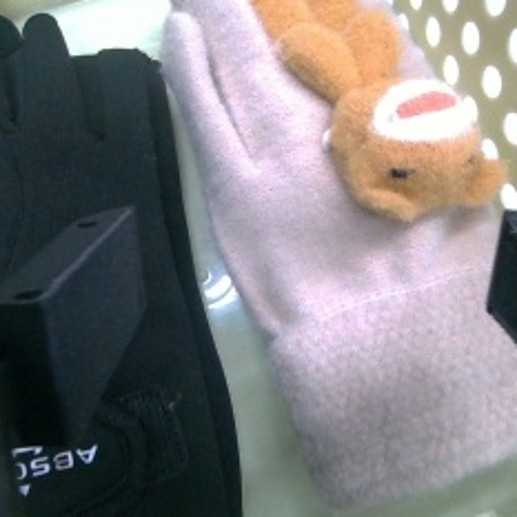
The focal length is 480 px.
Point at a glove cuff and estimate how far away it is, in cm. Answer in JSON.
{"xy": [422, 400], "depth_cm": 12.4}
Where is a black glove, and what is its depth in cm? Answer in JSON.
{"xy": [16, 143], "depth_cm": 15.3}
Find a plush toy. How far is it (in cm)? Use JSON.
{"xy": [402, 136], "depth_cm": 11.8}
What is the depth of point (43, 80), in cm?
15.9
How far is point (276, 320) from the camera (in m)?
0.142
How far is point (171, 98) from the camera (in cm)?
17.8
